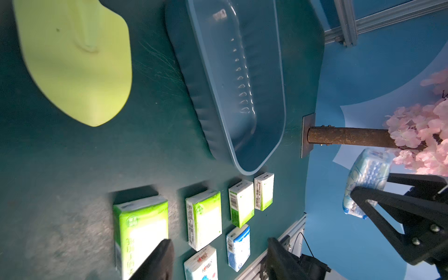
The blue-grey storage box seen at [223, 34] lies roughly 0.260 meters from the fingertips.
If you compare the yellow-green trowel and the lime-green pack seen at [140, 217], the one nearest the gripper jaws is the lime-green pack.
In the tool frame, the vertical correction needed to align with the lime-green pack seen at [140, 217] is 0.047 meters down.
